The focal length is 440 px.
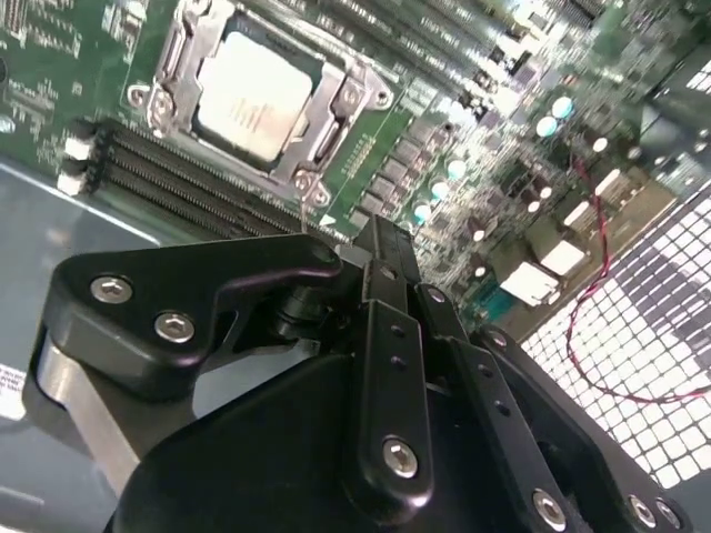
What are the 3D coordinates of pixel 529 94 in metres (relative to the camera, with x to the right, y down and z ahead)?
(0.076, -0.073, 0.188)

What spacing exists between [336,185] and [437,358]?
0.435ft

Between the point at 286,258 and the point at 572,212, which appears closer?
the point at 286,258

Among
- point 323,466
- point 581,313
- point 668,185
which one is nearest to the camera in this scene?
point 323,466

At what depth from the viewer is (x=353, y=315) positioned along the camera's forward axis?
0.343 ft

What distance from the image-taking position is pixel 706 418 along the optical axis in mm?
128

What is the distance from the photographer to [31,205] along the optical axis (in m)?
0.206

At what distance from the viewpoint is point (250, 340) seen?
0.104m

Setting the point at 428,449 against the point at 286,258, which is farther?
the point at 286,258

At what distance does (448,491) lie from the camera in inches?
2.71

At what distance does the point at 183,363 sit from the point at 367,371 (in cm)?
3.0

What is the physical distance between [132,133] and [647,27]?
0.226 meters

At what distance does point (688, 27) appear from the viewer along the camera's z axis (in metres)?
0.171

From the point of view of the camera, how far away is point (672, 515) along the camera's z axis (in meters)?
0.080

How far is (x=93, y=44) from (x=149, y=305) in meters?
0.173

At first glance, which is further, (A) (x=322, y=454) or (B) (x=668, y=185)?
(B) (x=668, y=185)

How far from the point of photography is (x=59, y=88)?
19.9 cm

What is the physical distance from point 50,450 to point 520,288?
195mm

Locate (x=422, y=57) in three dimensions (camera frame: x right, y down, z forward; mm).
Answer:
(29, -86, 182)

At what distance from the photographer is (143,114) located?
0.662 feet

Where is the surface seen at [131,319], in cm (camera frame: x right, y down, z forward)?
(-3.5, 0.9, 6.8)

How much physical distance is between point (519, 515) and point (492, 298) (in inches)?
7.34

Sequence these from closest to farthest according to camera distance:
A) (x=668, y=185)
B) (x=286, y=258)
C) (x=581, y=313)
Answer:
(x=286, y=258) → (x=668, y=185) → (x=581, y=313)
